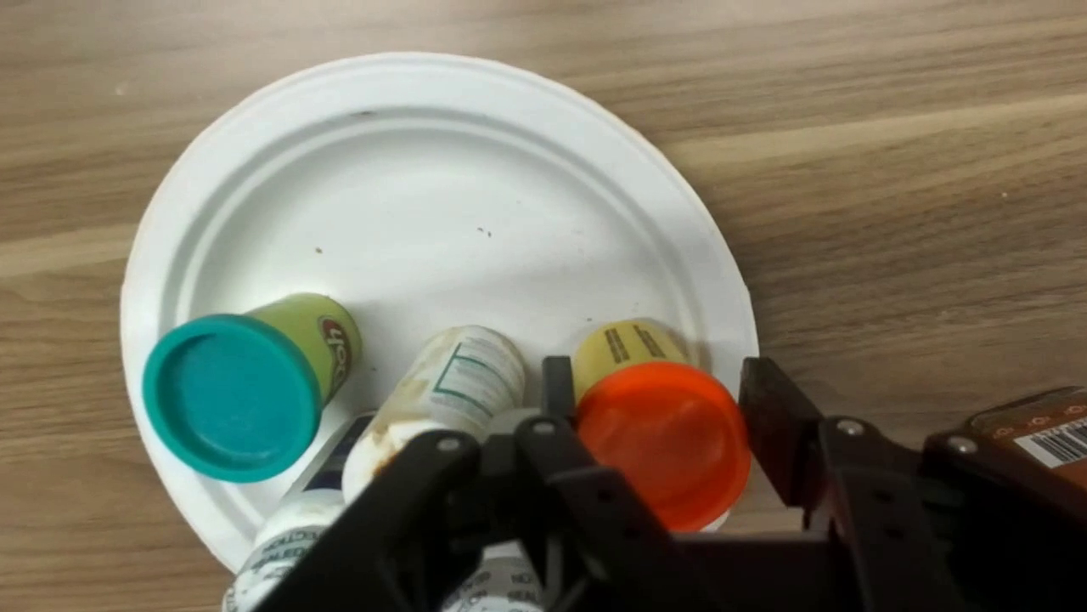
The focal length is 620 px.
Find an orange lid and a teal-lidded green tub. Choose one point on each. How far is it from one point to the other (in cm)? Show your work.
Orange lid: at (662, 443), depth ≈ 16.0 cm
Teal-lidded green tub: at (231, 398), depth ≈ 18.2 cm
Gap in the image plane ≈ 12.2 cm
Depth gap = 18.2 − 16.0 = 2.2 cm
Total distance = √(gap in the image plane² + depth gap²) = √(12.2² + 2.2²) = 12.4 cm
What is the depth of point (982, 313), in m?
0.21
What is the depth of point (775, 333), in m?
0.22
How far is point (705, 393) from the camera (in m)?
0.16
